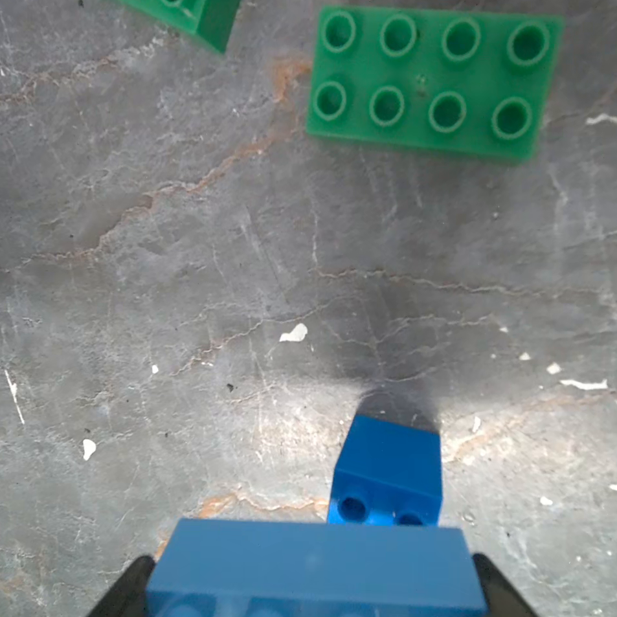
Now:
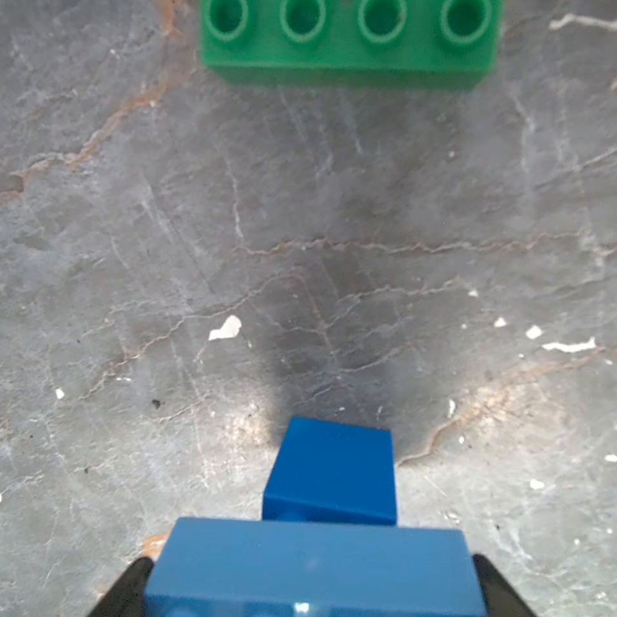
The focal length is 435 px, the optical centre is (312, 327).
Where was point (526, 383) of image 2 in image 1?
[544, 411]
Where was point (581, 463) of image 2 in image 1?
[587, 488]
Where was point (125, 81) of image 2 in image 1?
[241, 133]
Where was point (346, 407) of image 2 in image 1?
[386, 411]
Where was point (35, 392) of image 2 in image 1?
[135, 365]
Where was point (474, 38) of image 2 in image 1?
[518, 135]
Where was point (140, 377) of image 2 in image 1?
[220, 364]
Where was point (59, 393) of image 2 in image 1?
[155, 369]
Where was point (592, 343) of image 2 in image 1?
[604, 384]
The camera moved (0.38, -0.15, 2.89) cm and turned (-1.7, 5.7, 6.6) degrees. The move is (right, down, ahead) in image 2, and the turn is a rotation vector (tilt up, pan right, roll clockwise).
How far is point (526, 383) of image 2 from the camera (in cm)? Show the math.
Same point in image 1: (544, 411)
Lens distortion: small
Corrected for the turn = (544, 411) rotated by (1.7, -5.7, -6.6) degrees = (497, 371)
Disparity in x = 497 - 526 = -29 px
Pixels from centre = 497 - 312 = 185 px
Depth = (focal length * move right - pixels from centre * move ahead) / disparity = (435 * 0.38 - 185 * 2.89) / (-29) = (165.3 - 534.65) / (-29) = -369.35 / (-29) = 12.7 cm
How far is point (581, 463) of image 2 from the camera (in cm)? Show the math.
Same point in image 1: (587, 488)
Lens distortion: small, but non-square pixels can throw off triangulation
Depth by eye: about 12.8 cm
